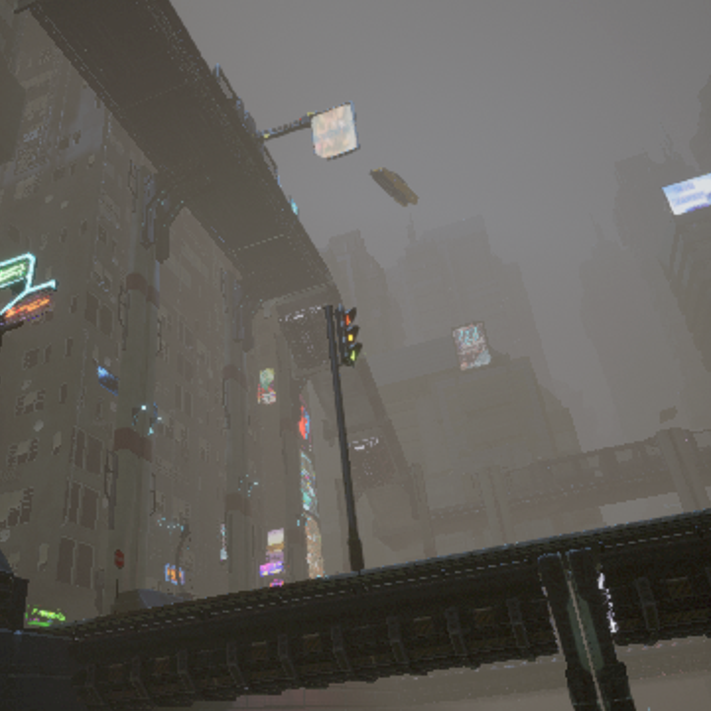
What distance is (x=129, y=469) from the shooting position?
2769cm

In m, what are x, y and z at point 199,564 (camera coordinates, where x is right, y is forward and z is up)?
(-11.25, 44.17, -15.13)

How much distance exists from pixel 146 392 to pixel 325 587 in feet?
62.4

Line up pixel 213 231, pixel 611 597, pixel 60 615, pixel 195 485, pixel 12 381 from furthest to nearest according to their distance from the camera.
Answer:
pixel 195 485
pixel 213 231
pixel 12 381
pixel 60 615
pixel 611 597

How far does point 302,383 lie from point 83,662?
36588 millimetres

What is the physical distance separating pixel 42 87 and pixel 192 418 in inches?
1106

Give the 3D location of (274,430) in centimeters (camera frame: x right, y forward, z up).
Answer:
(-847, 6467, -795)

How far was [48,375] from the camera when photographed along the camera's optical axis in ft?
115

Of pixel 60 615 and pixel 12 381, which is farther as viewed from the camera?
pixel 12 381

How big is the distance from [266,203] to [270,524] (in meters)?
32.9

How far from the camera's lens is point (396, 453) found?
57.5m

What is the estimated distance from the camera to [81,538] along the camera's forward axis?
31.1 meters

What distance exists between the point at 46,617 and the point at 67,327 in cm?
1594

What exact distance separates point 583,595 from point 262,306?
37.6 m

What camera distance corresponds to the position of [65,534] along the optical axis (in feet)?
98.8

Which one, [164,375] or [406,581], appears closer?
[406,581]

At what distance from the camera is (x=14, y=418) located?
34.3 metres

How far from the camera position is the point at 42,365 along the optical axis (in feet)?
117

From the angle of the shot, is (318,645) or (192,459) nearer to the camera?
(318,645)

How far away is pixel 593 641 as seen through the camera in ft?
42.2

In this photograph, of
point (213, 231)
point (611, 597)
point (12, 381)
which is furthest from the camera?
point (213, 231)

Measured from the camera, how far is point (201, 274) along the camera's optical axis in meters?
57.0

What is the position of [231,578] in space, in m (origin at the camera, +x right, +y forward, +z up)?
(-7.08, 34.79, -12.69)
